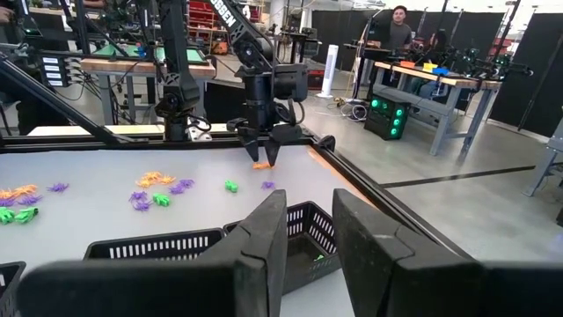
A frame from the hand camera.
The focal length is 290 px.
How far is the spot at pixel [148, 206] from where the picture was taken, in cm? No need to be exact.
Around 49 cm.

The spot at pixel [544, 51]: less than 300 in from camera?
yes

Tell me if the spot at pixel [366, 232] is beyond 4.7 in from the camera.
no

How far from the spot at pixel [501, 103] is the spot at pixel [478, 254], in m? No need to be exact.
Around 3.86 m.

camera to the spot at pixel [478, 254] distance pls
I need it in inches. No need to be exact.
The spot at pixel [478, 254] sits about 69 in away.

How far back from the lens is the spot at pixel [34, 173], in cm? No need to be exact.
It's about 54 cm away.

